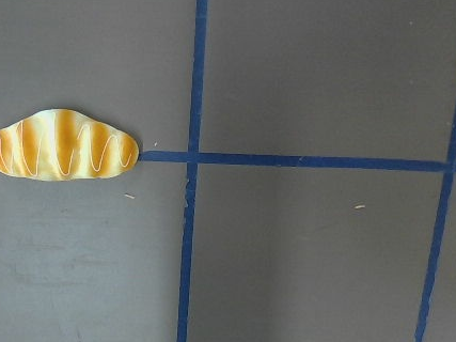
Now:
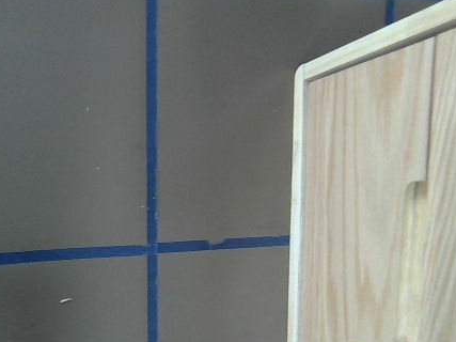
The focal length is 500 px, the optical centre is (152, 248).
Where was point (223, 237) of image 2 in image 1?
out of view
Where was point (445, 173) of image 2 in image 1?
out of view
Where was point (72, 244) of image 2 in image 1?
[374, 154]
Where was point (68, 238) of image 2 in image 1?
[372, 148]
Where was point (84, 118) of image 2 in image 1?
[408, 32]
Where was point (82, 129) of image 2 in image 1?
[404, 43]
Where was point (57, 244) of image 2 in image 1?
[361, 153]
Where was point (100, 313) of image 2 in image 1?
[389, 223]
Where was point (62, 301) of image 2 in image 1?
[356, 208]
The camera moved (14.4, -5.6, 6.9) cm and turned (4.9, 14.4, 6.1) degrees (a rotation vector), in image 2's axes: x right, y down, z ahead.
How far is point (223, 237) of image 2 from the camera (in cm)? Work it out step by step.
Match in image 1: out of view, so can't triangulate
Estimated depth ≈ 46.1 cm
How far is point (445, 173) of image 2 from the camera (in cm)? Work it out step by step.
Match in image 1: out of view, so can't triangulate
Estimated depth ≈ 30.4 cm
